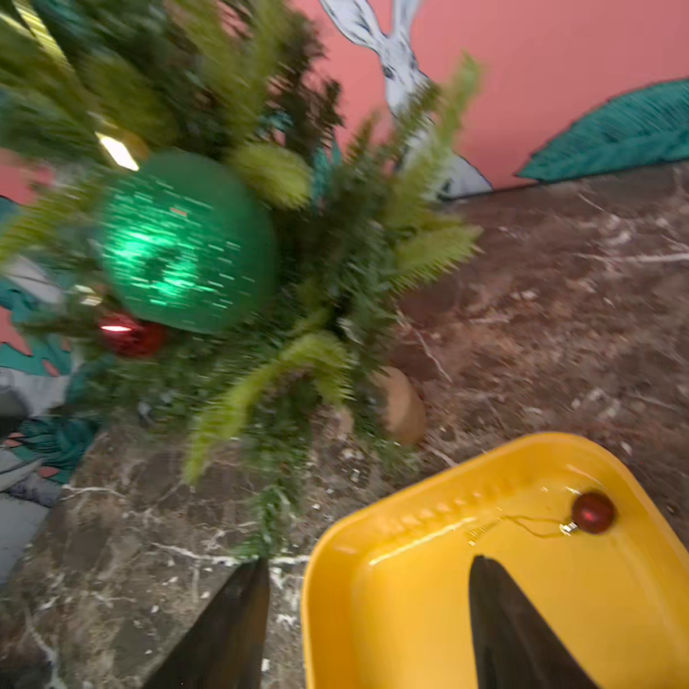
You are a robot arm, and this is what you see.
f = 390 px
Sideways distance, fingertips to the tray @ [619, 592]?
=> Just about 17.5 cm right.
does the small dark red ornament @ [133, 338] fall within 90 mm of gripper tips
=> nope
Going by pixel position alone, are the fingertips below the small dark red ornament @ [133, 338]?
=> Yep.
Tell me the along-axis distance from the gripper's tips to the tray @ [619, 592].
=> About 10.8 cm along the axis.
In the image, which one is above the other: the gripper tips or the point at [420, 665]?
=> The gripper tips appear above the point at [420, 665] in the image.
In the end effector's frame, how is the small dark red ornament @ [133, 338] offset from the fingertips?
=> You'd move 9.5 cm left, 2.3 cm up and 8.0 cm forward.
